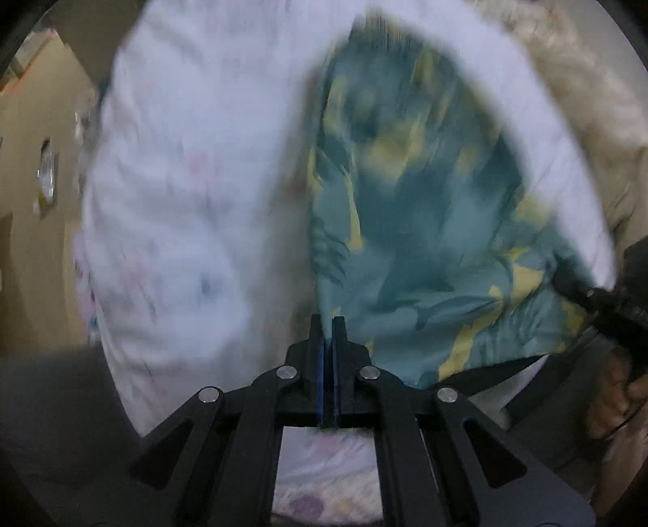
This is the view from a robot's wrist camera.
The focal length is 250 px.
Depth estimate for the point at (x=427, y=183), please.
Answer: 18 cm
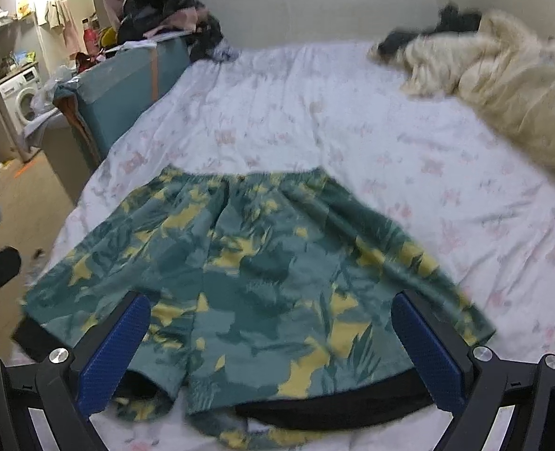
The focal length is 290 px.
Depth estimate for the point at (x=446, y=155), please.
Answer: 48 cm
